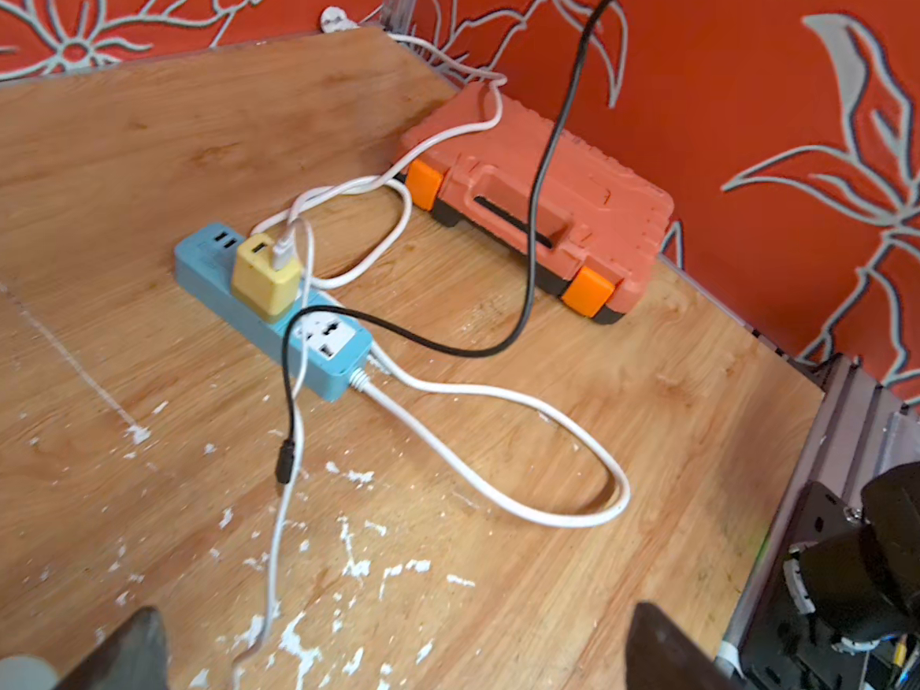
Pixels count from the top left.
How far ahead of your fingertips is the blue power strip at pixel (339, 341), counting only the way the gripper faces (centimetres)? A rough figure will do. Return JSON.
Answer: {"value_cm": 28}
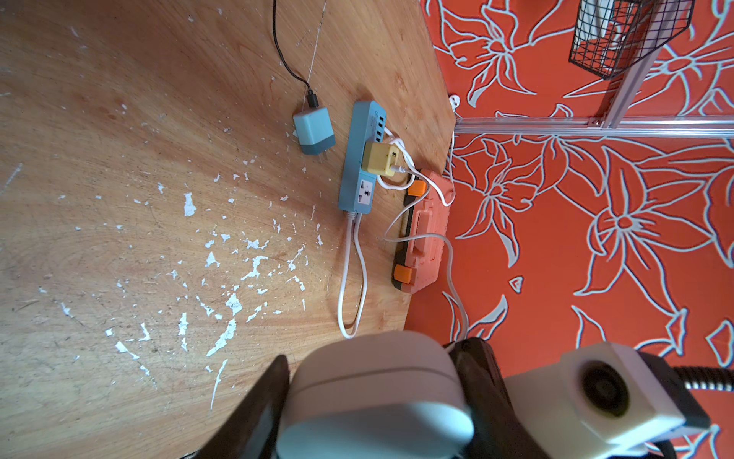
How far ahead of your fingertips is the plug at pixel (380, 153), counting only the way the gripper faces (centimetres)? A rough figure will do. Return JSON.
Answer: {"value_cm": 31}
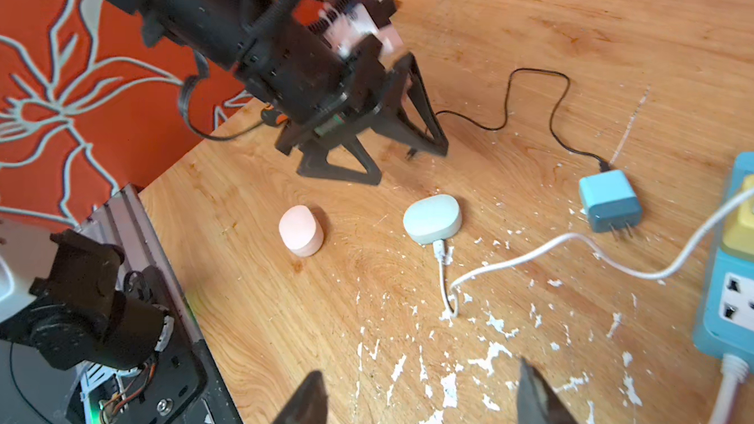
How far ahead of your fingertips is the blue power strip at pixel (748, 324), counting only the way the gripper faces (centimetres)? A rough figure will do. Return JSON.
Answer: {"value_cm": 12}
